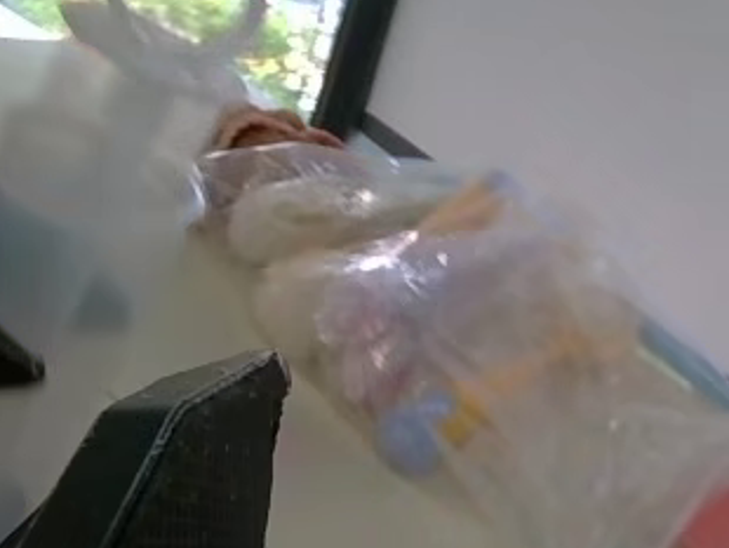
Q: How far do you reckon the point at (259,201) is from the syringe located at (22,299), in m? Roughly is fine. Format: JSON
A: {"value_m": 0.35}
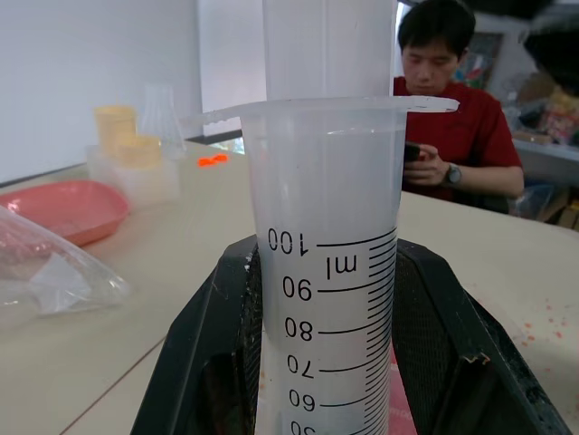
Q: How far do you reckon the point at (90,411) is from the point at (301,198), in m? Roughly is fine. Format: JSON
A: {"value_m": 0.24}
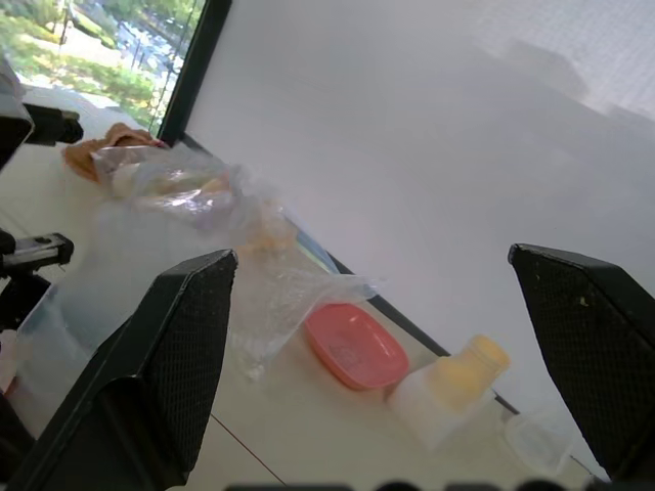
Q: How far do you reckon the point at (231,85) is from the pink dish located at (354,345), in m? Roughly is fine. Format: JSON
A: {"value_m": 0.57}
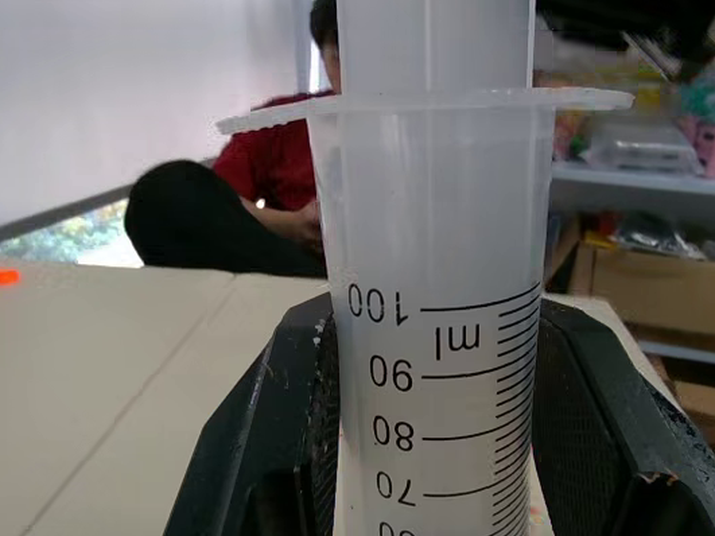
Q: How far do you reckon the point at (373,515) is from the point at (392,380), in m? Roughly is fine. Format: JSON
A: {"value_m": 0.03}
